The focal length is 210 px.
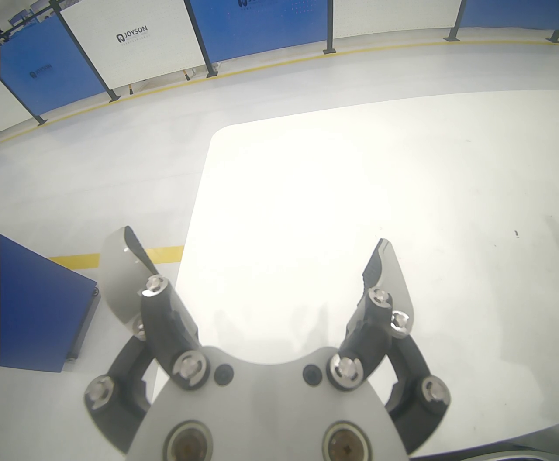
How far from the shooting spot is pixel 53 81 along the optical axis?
2567mm

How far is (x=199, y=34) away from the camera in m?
2.298

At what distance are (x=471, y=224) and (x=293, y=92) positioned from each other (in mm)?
2186

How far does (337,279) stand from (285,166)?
24.5 centimetres

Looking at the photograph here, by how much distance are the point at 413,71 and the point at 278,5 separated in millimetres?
1561

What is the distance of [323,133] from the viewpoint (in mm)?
452

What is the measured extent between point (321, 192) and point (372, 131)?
0.202 m

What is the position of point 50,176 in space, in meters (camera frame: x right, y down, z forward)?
(-2.274, -0.556, 1.995)

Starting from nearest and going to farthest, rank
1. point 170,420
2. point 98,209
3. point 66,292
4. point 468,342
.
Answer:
point 170,420
point 468,342
point 66,292
point 98,209

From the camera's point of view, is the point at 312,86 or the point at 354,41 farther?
the point at 354,41

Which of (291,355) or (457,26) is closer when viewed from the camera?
(291,355)

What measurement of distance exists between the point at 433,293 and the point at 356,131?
34.7 cm

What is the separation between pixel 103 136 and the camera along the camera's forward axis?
7.363ft

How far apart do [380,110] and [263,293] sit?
0.485 metres

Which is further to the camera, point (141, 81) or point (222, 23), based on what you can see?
point (141, 81)

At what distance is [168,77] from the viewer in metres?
2.835

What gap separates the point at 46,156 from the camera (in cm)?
229.5

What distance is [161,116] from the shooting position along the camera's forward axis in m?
2.249

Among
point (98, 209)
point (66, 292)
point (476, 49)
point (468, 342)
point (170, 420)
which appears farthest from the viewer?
point (476, 49)

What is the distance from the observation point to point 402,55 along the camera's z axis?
210.2 cm

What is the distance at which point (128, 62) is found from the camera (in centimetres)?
248.3

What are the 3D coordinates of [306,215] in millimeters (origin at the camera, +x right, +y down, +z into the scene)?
(56, -24, 337)

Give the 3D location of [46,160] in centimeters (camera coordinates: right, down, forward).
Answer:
(-260.6, -81.0, 223.3)
